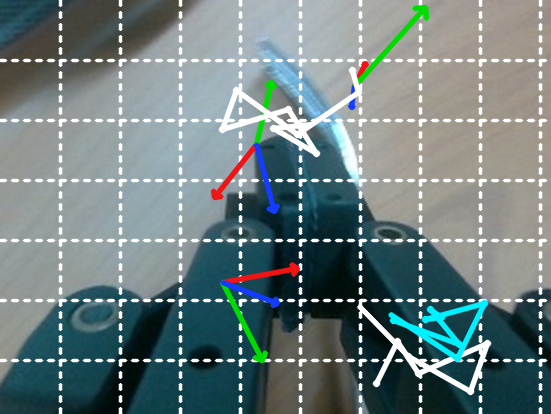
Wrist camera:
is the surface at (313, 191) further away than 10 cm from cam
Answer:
No.
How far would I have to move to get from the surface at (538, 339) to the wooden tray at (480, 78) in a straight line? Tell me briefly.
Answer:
Straight line: 10.4 cm.
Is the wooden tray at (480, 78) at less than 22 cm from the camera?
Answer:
Yes.
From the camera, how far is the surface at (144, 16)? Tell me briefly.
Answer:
Roughly 12.3 cm.
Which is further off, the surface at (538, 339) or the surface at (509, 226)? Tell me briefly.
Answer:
The surface at (509, 226) sits farther back.
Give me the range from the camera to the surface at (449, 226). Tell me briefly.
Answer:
The surface at (449, 226) sits about 13.0 cm away.
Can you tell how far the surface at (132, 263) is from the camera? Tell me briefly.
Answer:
11.3 cm or so.
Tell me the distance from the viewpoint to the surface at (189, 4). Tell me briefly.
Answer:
About 12.6 cm from the camera.
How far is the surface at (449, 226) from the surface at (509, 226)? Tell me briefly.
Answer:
Looks like 2.1 cm.
